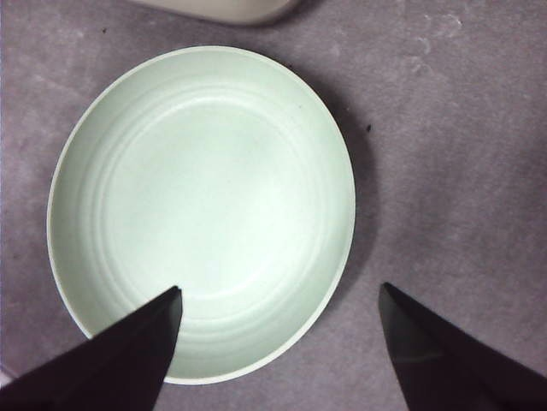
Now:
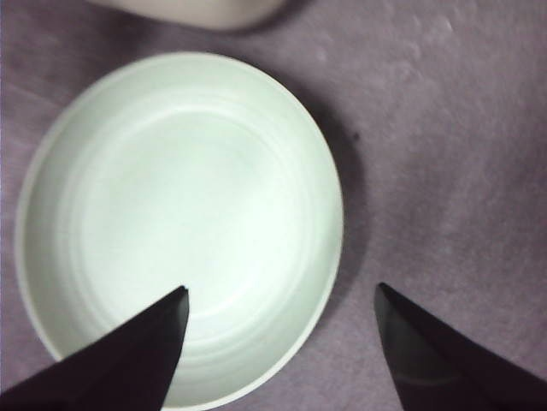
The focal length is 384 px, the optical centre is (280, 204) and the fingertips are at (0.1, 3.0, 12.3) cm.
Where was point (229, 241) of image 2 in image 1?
[245, 227]
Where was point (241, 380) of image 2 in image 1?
[255, 355]
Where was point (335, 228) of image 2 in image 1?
[347, 215]
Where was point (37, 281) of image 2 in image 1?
[66, 260]
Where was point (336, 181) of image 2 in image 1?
[349, 170]
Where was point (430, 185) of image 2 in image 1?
[438, 175]
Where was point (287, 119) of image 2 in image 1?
[303, 110]
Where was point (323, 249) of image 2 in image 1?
[335, 236]
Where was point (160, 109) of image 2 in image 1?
[181, 99]
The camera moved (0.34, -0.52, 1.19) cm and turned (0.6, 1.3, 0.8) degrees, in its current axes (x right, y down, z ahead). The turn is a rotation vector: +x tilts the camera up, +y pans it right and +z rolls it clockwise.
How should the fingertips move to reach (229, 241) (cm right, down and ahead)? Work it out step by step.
Match in image 1: (245, 227)
Lens distortion: small
Corrected for the turn = (245, 227) rotated by (-0.6, -1.3, -0.8) degrees = (237, 232)
Disparity in y = 232 - 241 = -9 px, too small to triangulate
Depth by eye ≈ 23.1 cm
Right of the camera = (x - centre x) * depth / focal length = (229 - 280) * 23.1 / 384 = -3.1 cm
Down from the camera = (y - centre y) * depth / focal length = (241 - 204) * 23.1 / 384 = 2.2 cm
From the fingertips = (right, down, depth) - fingertips = (-3.1, 2.2, 23.1) - (0.1, 3.0, 12.3) = (-3.2, -0.8, 10.8) cm
Between the fingers? no
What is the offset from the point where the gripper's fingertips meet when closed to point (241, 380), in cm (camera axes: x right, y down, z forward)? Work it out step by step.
Match in image 1: (255, 355)
Lens distortion: small
Corrected for the turn = (255, 355) rotated by (-0.6, -1.3, -0.8) degrees = (248, 360)
Disparity in y = 360 - 380 = -20 px
Pixels from centre = 360 - 204 = 156 px
Depth = (focal length * move down - pixels from centre * move ahead) / disparity = (384 * (-0.52) - 156 * 1.19) / (-20) = (-199.68 - 185.64) / (-20) = -385.32 / (-20) = 19.3 cm
Right of the camera = (x - centre x) * depth / focal length = (241 - 280) * 19.3 / 384 = -2.0 cm
Down from the camera = (y - centre y) * depth / focal length = (380 - 204) * 19.3 / 384 = 8.8 cm
From the fingertips = (right, down, depth) - fingertips = (-2.0, 8.8, 19.3) - (0.1, 3.0, 12.3) = (-2.1, 5.8, 7.0) cm
Between the fingers? no
